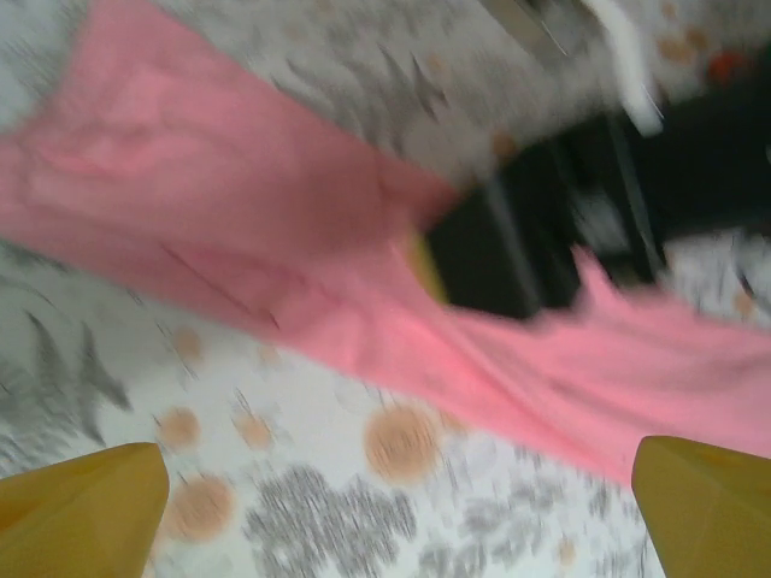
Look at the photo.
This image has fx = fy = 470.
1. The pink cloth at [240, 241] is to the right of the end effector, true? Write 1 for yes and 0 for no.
0
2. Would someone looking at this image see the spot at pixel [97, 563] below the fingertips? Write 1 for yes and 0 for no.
1
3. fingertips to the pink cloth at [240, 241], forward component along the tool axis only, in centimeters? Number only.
19.0
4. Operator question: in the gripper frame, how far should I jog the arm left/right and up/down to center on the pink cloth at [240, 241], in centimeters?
left by 9.0, then down by 2.3
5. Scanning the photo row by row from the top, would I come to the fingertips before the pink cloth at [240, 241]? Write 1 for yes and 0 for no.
0
